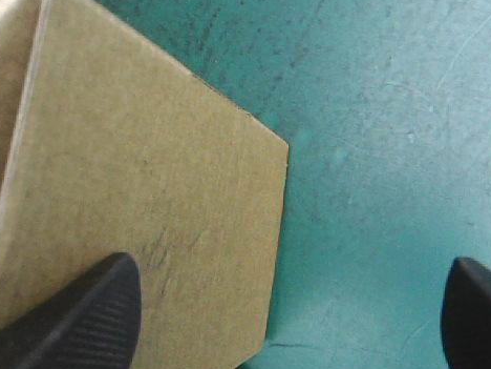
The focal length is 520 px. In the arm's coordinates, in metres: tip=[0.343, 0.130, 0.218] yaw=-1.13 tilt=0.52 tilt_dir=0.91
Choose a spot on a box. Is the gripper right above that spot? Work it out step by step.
Box: pixel (93, 148)
Spot straight below the gripper: (355, 249)
Error right in the picture ~ -0.038 m
Error up in the picture ~ 0.031 m
Picture right, in the arm's axes = (cos(yaw), sin(yaw)) = (cos(-1.13), sin(-1.13)) = (0.427, -0.904)
Picture up, in the arm's axes = (-sin(yaw), cos(yaw)) = (0.904, 0.427)
Move = error right * picture right + error up * picture up = -0.038 * (0.427, -0.904) + 0.031 * (0.904, 0.427) = (0.012, 0.048) m
New position = tip + move = (0.343, 0.130) + (0.012, 0.048) = (0.355, 0.178) m
Distance to move = sqrt(0.012**2 + 0.048**2) = 0.049 m
Lined up (within 0.02 m)? 0.049 >= 0.02, so no
